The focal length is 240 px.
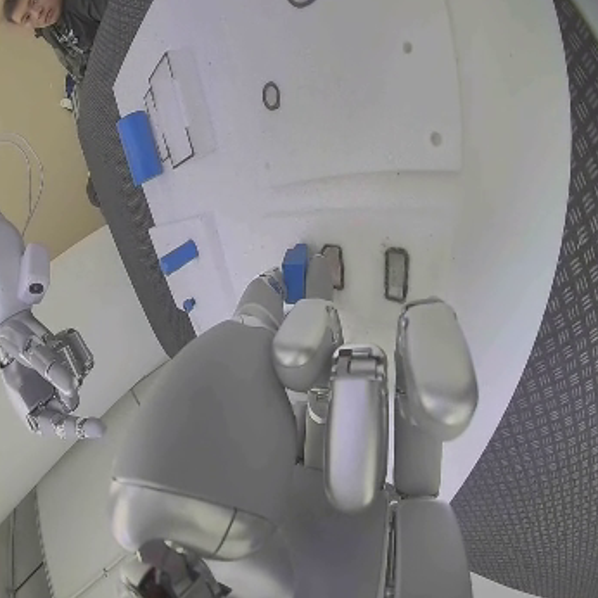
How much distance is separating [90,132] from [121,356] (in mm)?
1255

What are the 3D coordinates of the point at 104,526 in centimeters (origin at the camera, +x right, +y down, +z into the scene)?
(-87.5, 83.2, 61.9)

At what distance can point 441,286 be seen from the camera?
0.10m

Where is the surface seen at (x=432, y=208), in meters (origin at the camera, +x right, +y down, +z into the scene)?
(0.059, -0.032, 0.093)

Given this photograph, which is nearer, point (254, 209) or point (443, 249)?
point (443, 249)

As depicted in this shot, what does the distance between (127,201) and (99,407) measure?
53.31 inches

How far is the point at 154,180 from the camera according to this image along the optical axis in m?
0.23

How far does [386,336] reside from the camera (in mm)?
136

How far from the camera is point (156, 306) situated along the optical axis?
46.8 centimetres

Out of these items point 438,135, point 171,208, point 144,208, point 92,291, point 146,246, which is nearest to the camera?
point 438,135

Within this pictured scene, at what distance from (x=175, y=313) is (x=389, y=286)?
1.278 ft

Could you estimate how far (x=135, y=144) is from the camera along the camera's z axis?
17.6cm

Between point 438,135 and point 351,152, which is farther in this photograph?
point 351,152

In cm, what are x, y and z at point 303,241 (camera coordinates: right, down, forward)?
(0.3, -2.8, 14.2)

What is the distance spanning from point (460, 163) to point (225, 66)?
0.14 metres

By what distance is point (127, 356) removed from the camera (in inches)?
47.88

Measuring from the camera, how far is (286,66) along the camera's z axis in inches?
3.87

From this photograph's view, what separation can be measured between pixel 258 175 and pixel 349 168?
0.203 feet

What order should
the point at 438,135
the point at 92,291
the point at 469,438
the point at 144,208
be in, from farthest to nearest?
the point at 92,291 → the point at 144,208 → the point at 469,438 → the point at 438,135

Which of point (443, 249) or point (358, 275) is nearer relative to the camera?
point (443, 249)

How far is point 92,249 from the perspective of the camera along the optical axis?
3.213 ft

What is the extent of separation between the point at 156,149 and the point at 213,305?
0.15 metres

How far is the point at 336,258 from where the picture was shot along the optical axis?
13.0cm
